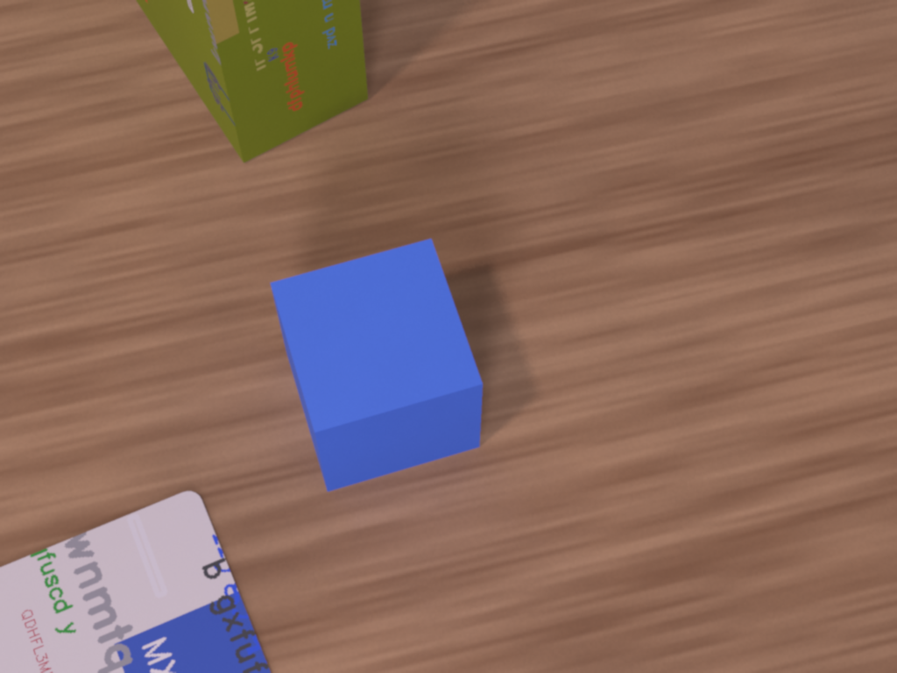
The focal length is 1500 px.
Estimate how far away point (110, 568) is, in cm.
32.0
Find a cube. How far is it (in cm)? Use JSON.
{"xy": [380, 364], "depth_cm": 30.3}
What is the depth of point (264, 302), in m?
0.348
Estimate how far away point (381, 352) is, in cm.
30.4
